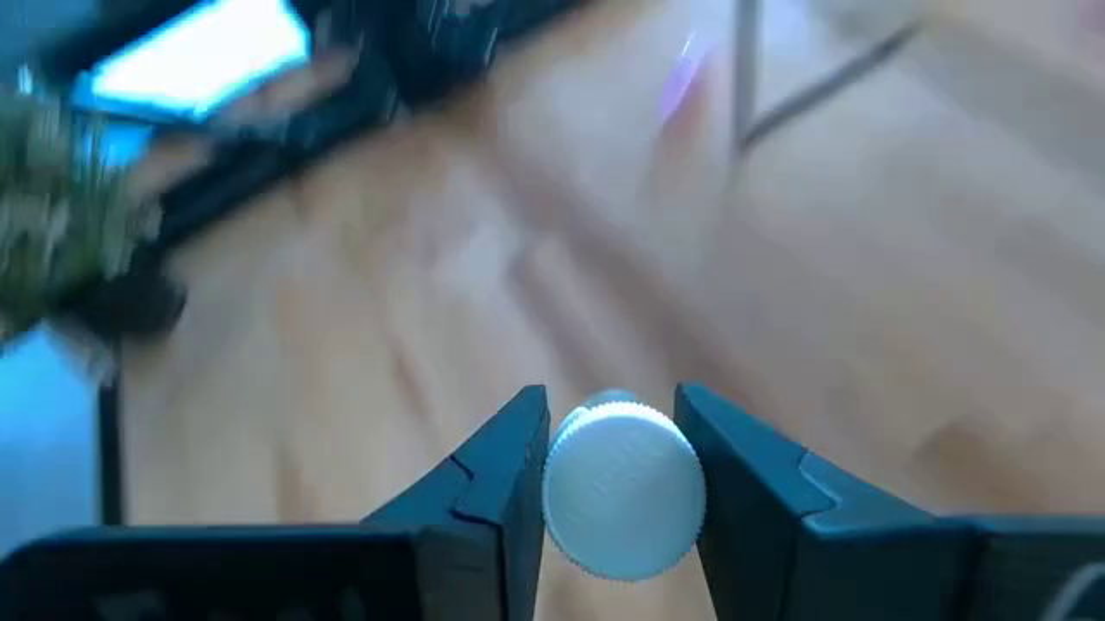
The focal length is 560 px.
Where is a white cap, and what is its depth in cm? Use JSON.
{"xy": [624, 485], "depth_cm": 8.7}
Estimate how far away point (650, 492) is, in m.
0.087
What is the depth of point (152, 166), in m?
0.583
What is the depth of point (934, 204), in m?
0.354
